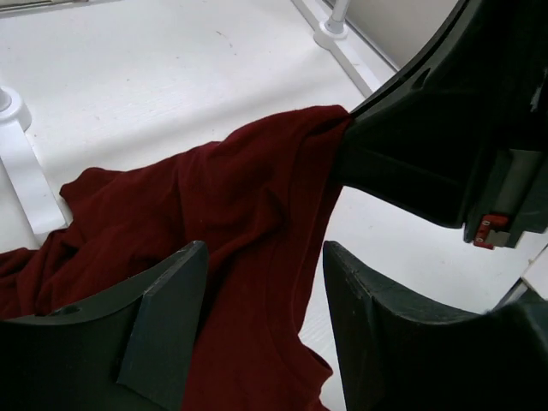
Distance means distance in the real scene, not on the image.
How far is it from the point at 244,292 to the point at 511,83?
16.5 centimetres

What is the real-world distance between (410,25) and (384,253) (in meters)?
0.458

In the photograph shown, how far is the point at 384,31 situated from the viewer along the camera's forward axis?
66.6cm

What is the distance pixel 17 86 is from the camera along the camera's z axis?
1.354ft

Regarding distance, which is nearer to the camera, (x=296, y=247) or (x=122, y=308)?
(x=122, y=308)

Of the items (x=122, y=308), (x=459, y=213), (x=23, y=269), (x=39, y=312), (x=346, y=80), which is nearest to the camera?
(x=122, y=308)

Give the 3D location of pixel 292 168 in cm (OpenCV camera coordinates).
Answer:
(0.8, -2.0, 16.0)

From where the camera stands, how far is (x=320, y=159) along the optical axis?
15.6 centimetres

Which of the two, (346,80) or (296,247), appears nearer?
(296,247)

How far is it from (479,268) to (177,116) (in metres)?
0.466

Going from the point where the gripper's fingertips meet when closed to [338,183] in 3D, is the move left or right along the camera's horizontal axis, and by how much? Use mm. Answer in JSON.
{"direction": "right", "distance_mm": 37}

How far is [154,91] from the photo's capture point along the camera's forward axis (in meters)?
0.464

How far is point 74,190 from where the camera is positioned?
354 mm

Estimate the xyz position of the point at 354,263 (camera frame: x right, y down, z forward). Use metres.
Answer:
(0.026, 0.017, 0.111)

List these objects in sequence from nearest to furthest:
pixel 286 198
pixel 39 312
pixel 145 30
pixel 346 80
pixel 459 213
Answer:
pixel 459 213, pixel 286 198, pixel 39 312, pixel 145 30, pixel 346 80

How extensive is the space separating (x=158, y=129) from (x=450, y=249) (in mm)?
430

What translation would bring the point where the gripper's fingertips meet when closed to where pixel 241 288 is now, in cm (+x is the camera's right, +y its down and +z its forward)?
(-1.6, 3.1, 5.5)

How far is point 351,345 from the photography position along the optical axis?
3.71 inches

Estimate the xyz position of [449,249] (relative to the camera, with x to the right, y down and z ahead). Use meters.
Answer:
(0.241, 0.055, 0.466)

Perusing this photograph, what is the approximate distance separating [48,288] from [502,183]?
1.022 ft

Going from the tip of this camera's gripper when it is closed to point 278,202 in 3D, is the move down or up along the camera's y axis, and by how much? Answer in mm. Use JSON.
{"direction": "up", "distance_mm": 20}

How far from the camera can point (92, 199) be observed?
0.329 meters

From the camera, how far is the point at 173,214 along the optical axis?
28.8 cm

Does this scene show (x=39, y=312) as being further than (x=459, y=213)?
Yes

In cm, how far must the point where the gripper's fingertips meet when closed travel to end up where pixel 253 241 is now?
4.4

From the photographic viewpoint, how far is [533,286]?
1.533 ft

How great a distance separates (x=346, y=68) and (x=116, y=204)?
457 mm
